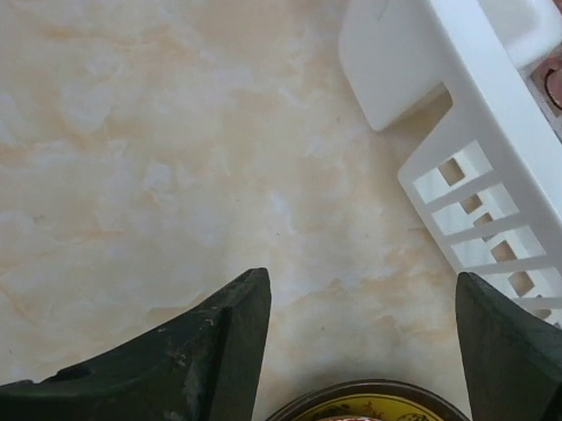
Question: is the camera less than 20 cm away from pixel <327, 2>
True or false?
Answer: False

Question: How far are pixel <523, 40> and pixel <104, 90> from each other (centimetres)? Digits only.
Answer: 21.2

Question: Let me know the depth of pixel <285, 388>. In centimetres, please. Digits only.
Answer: 25.6

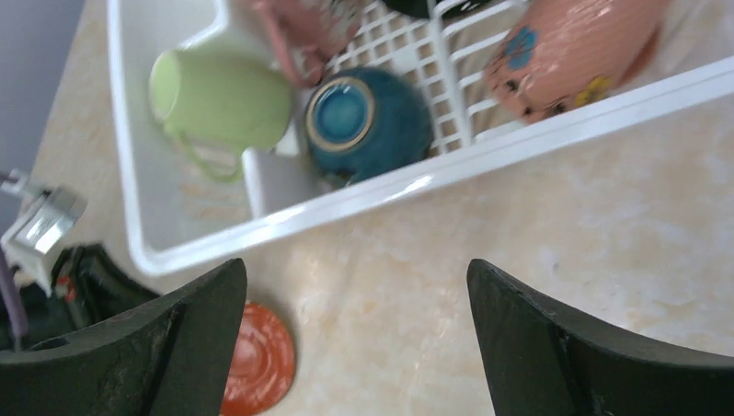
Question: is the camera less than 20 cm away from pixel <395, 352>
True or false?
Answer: False

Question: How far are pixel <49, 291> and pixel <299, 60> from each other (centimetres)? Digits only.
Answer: 27.7

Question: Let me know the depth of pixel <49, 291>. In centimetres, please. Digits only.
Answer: 29.7

